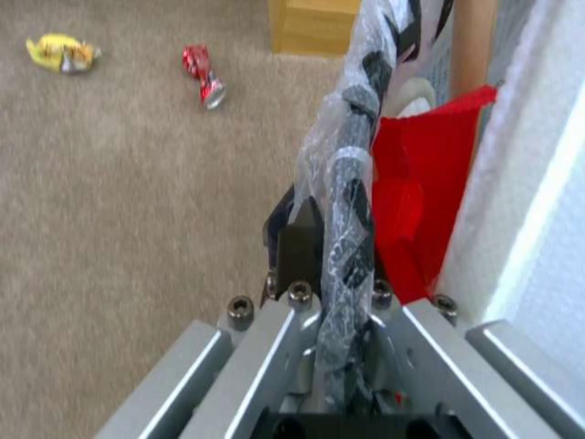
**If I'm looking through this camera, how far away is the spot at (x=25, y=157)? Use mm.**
486 mm

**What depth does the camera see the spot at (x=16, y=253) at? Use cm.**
43.4 cm

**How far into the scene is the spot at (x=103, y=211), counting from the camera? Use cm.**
48.0 cm

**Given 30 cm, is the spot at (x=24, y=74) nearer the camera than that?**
No

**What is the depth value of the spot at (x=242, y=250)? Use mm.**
499 mm

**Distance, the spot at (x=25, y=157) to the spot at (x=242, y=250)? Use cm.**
37.6 cm

